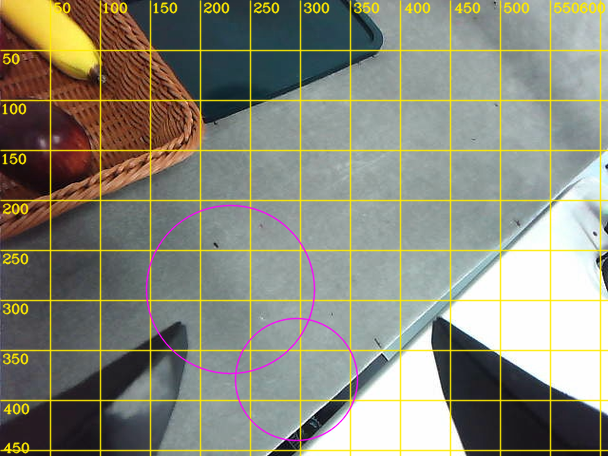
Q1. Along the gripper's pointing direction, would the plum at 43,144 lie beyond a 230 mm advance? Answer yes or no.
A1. No.

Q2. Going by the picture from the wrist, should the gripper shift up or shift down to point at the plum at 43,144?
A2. Up.

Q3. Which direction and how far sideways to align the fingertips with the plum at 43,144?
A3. Left 174 mm.

